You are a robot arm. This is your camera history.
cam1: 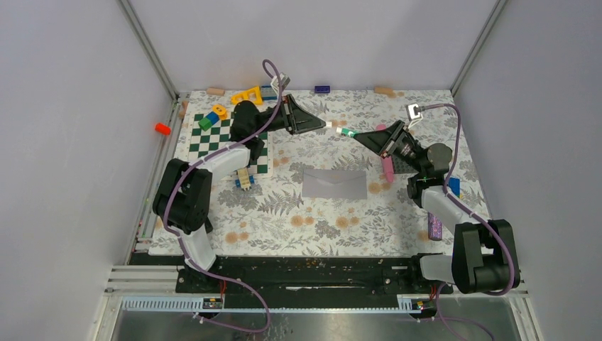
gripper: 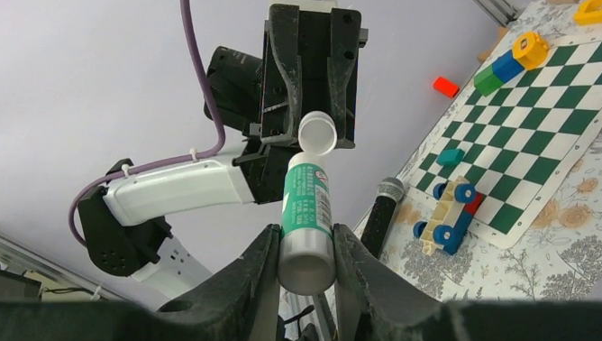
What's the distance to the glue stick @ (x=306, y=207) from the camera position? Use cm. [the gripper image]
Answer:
14.4
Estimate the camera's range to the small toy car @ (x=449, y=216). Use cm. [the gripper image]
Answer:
51.9
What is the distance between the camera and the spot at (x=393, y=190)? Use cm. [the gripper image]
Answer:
71.8
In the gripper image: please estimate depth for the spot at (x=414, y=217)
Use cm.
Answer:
66.1
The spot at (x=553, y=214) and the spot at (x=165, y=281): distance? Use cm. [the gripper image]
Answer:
48.2
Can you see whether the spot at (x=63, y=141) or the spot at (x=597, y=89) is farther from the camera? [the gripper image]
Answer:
spot at (x=63, y=141)
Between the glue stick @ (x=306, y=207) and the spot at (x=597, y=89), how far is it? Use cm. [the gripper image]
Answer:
51.2
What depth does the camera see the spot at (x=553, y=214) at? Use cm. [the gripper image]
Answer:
42.8
